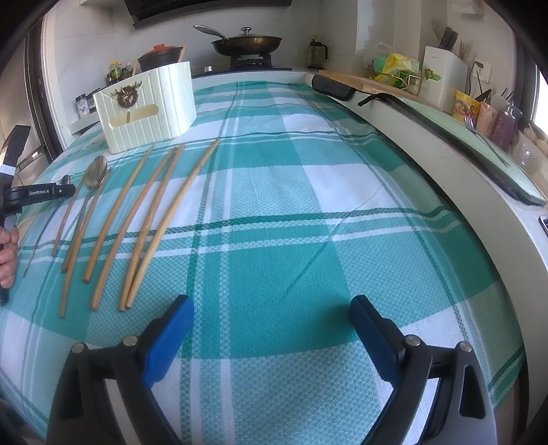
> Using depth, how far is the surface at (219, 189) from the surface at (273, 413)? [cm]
Roughly 17.6 cm
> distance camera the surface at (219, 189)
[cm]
Roughly 18.6 cm
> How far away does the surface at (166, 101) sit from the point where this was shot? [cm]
Roughly 23.6 cm
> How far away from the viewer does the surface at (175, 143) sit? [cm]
Roughly 26.8 cm
